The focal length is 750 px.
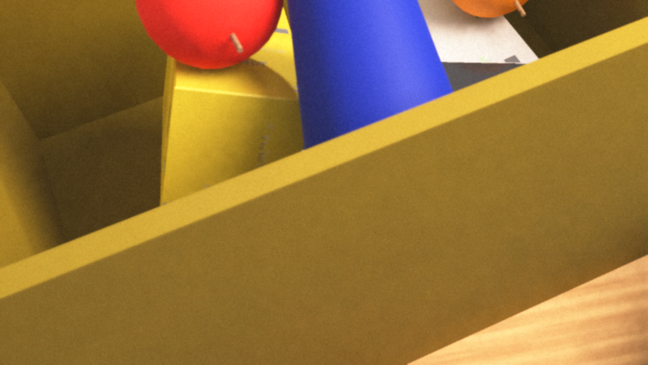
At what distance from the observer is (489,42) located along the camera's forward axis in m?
0.447

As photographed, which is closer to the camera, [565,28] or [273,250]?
[273,250]

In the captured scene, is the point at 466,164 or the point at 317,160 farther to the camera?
the point at 466,164

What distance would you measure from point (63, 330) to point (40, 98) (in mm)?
291

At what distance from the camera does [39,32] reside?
17.82 inches

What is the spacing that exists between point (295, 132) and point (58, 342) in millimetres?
146

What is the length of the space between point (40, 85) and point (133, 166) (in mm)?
79

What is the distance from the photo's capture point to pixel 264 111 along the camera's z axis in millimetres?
337

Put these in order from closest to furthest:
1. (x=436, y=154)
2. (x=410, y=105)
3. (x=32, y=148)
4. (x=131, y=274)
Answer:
(x=131, y=274) → (x=436, y=154) → (x=410, y=105) → (x=32, y=148)

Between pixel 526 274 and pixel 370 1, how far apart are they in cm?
17.4

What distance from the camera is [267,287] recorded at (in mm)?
277

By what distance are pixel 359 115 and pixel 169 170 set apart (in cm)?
10.6

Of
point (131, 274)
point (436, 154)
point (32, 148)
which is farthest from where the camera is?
point (32, 148)

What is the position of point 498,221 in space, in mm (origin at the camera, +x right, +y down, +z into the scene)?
(75, 17, 319)

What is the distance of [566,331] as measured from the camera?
16.81 inches

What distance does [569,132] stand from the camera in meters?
0.280

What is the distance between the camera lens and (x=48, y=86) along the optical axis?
48.8 centimetres

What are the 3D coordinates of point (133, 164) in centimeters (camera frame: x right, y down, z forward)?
(-12.9, -1.3, 50.6)

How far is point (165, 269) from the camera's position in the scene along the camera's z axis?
238 millimetres

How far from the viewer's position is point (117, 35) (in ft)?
1.572

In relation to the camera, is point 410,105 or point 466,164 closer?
point 466,164

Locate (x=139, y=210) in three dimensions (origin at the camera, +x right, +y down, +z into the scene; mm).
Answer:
(-120, 18, 485)

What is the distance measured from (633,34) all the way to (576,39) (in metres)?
0.263
